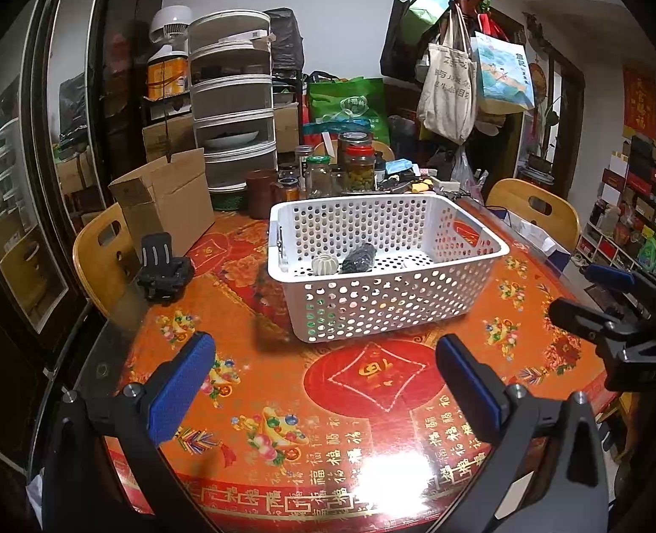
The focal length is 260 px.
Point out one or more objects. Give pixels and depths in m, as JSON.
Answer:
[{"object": "small white ribbed ball", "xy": [325, 264], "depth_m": 0.419}, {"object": "black clamp-like mount", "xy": [163, 270], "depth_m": 0.381}, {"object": "open cardboard box", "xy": [167, 202], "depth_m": 0.425}, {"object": "white perforated basket", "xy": [388, 304], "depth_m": 0.285}]

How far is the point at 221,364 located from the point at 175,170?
1.263 feet

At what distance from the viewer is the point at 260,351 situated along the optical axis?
0.32 meters

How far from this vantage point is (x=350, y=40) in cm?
107.9

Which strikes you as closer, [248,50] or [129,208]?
[129,208]

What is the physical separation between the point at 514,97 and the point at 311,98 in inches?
36.41

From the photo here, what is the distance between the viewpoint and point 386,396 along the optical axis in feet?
0.88

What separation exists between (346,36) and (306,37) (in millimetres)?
234

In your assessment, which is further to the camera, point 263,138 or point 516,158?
point 516,158

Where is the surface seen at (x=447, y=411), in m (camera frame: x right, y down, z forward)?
(0.136, 0.167, 0.242)

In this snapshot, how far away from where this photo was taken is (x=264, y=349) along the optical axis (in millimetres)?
326

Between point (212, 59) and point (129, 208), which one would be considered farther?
point (212, 59)

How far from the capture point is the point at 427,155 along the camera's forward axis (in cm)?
113.8

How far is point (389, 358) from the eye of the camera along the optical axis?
312 mm

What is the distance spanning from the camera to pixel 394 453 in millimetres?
210

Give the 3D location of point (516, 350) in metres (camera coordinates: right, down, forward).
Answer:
(0.276, 0.125, 0.296)

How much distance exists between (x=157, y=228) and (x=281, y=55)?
0.93 meters

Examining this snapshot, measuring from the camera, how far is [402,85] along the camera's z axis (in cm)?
123.5
